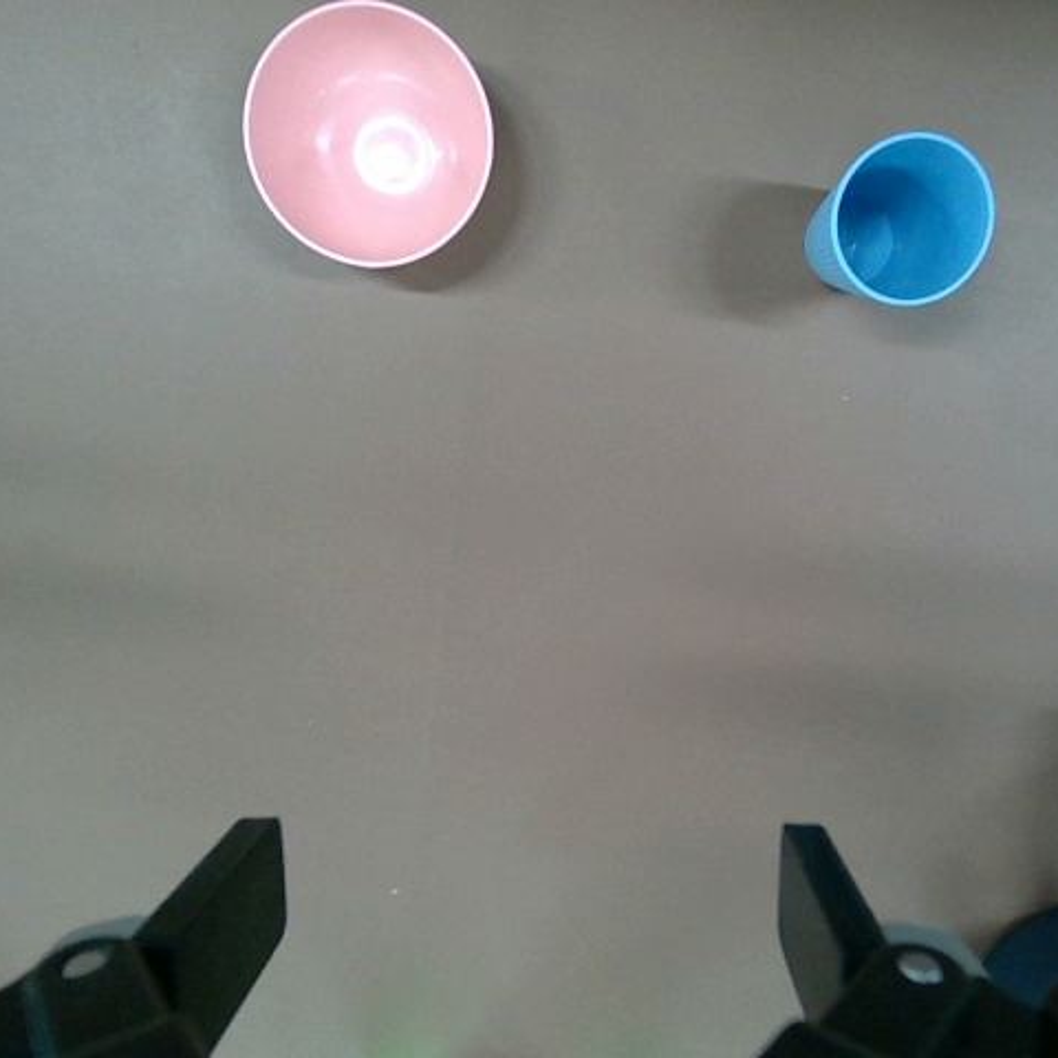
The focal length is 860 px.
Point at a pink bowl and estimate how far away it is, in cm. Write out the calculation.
Pixel: (366, 120)
Opposite edges: (279, 220), (456, 44)
Span in the image = √((456 − 279)² + (220 − 44)²) = 250 px
True span ≈ 13.6 cm
Depth = focal length × true span ÷ span in the image = 860 × 13.6 ÷ 250 = 46.8 cm
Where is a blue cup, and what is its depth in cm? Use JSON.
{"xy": [902, 232], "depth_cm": 51.5}
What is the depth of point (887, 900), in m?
0.637
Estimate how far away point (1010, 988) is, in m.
0.614
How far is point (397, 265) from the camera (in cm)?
52.8
